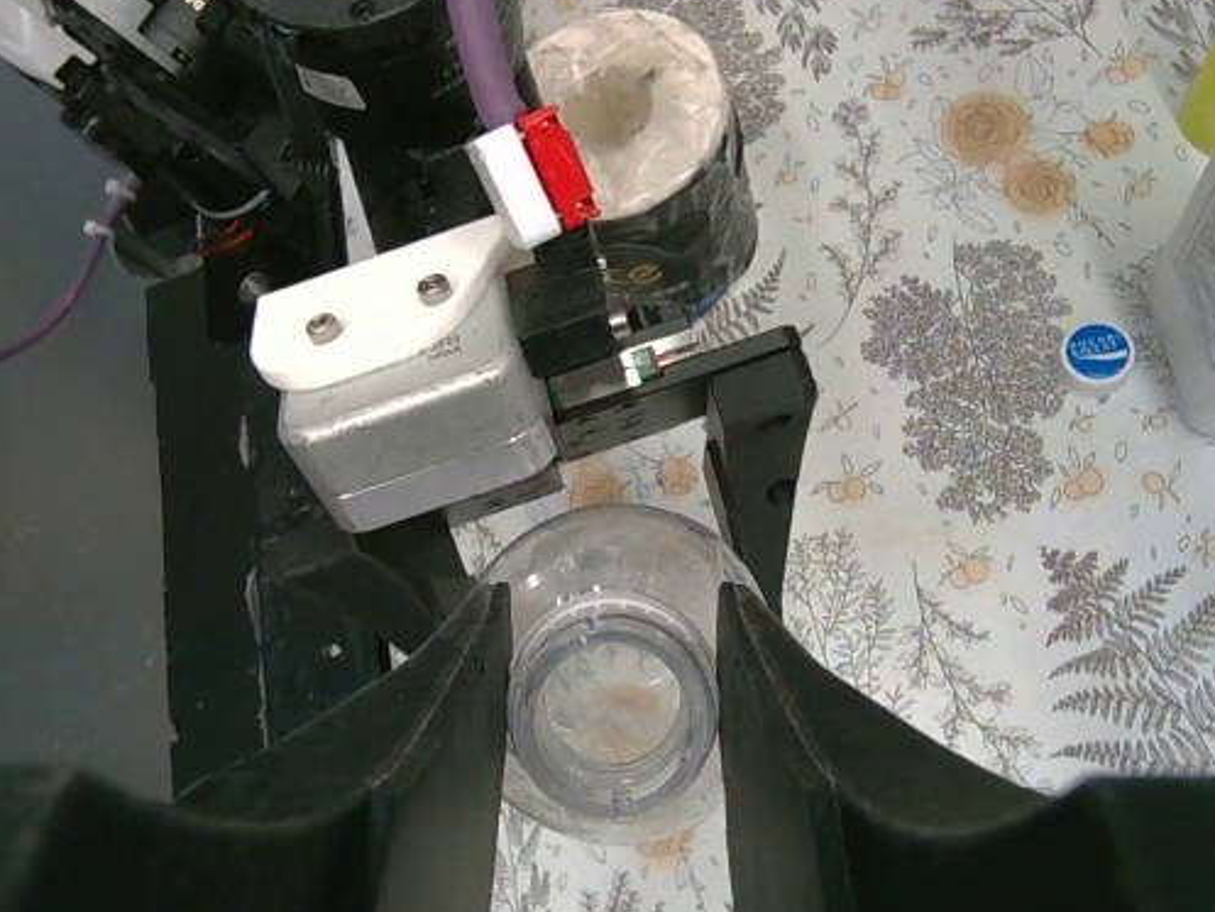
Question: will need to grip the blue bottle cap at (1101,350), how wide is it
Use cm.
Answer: 2.9 centimetres

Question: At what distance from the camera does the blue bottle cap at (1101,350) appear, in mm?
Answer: 396 millimetres

